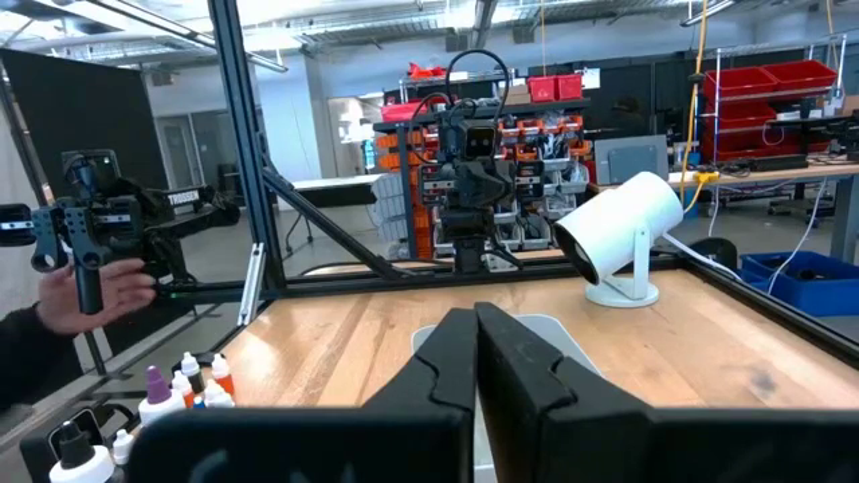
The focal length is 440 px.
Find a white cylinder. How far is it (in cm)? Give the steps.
Location: (595, 234)
Opposite edges: (569, 258), (672, 189)
Size in pixels = sqrt((672 - 569)^2 + (258 - 189)^2) = 124 px
Actual size: about 16.9 cm
Distance from the camera = focal length * actual size / size in pixels = 440 * 16.9 / 124 = 60.0 cm
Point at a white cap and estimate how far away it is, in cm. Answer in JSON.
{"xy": [189, 362], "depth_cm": 49.8}
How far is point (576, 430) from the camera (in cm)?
5.0
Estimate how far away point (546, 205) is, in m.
2.331
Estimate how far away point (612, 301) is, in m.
0.622
